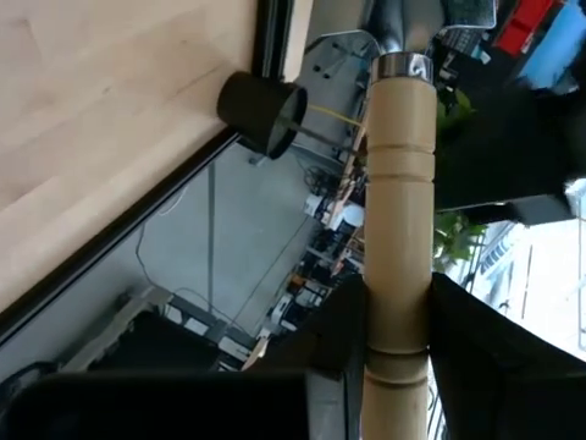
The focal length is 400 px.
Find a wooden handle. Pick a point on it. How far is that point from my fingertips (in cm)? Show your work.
Where the fingertips would meet: pixel (392, 292), depth: about 10.9 cm
Wooden handle: pixel (402, 108), depth: about 9.0 cm
Forward = object depth - fingertip depth = 9.0 - 10.9 = -1.9 cm
Right of the fingertips: about 0.0 cm
Down from the fingertips: about -4.5 cm
Straight-line distance = sqrt(forward^2 + right^2 + down^2) = sqrt((-1.9)^2 + 0.0^2 + (-4.5)^2) = 4.9 cm
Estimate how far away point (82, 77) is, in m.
0.342
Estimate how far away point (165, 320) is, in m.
2.407
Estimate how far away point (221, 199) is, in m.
2.985
